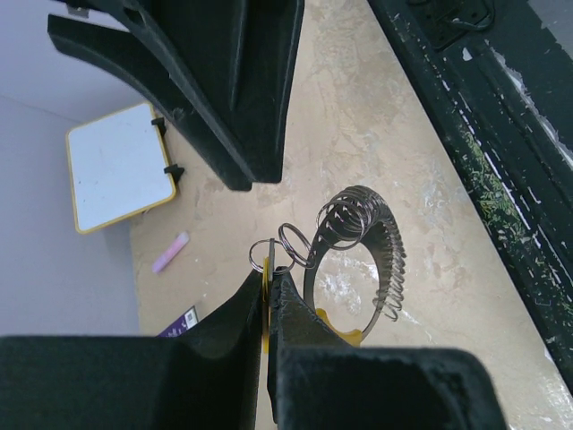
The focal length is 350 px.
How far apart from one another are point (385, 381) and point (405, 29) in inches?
21.84

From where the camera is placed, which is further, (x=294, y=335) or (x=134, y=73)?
(x=134, y=73)

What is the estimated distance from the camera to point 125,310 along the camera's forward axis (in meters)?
0.762

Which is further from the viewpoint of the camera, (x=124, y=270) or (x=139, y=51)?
(x=124, y=270)

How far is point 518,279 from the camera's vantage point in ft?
1.195

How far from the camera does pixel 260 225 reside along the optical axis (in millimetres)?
589

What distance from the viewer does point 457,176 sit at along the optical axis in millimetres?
413

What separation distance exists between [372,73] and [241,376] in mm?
515

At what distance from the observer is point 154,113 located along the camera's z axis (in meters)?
0.832

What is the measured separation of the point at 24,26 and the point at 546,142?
0.867m

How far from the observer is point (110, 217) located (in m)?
0.694

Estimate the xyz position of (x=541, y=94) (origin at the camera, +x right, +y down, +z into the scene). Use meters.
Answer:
(0.267, -0.132, 0.367)

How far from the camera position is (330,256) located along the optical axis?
499mm

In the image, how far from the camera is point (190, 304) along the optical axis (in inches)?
26.27

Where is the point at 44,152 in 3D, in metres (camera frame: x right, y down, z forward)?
(-0.558, -0.147, 0.778)

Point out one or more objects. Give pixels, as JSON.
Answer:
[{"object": "key", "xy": [267, 300]}, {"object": "keyring", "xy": [363, 246]}]

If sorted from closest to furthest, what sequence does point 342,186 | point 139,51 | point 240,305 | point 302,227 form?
point 240,305 → point 139,51 → point 342,186 → point 302,227

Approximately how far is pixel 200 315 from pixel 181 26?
1.937ft
